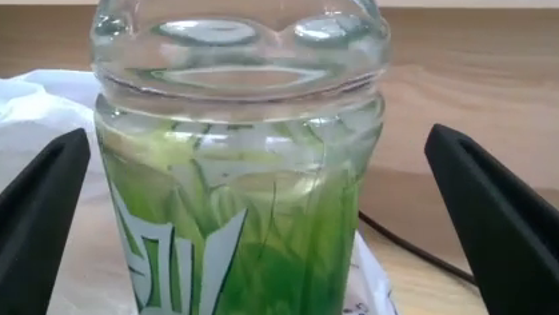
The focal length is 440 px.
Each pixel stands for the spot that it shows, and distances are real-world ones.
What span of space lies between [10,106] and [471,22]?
348 millimetres

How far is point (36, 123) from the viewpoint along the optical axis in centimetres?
20.7

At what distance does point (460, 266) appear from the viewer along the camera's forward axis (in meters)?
0.308

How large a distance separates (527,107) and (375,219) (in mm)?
164

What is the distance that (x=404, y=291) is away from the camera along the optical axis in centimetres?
27.8

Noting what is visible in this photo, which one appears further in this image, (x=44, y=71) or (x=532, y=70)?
(x=532, y=70)

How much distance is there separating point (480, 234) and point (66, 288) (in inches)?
8.99

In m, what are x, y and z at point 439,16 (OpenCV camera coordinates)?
(0.131, -0.117, 0.380)

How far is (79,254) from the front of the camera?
0.849ft

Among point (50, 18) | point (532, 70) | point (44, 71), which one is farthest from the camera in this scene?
point (50, 18)

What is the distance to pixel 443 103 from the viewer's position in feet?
1.332

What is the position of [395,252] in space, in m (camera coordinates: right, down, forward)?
(0.080, 0.067, 0.318)

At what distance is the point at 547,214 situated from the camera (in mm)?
96

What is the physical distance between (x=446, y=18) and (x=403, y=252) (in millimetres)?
199

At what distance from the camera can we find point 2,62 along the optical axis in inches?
18.70

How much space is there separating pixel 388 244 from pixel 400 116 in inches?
5.49

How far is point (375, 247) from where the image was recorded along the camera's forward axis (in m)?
0.325

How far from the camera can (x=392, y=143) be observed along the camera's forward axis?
16.93 inches

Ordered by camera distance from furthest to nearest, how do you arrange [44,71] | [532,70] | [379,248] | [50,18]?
1. [50,18]
2. [532,70]
3. [379,248]
4. [44,71]

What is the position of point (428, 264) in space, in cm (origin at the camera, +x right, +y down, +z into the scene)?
(10.0, 7.3, 30.8)

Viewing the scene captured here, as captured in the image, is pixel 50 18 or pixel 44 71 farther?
pixel 50 18

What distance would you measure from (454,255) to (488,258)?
0.770 feet
